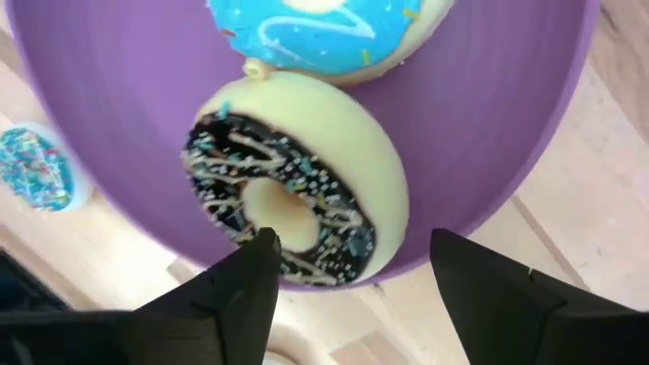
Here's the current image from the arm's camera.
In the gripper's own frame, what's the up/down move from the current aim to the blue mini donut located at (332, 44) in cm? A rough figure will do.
From the hand camera's perspective, the blue mini donut located at (332, 44) is offset from the gripper centerline by 6 cm up.
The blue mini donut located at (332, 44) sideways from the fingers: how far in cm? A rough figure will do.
Lining my fingers up with the blue mini donut located at (332, 44) takes a sideways move of 1 cm to the left.
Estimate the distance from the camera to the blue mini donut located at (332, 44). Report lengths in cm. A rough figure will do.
The photo places the blue mini donut located at (332, 44) at a depth of 9 cm.
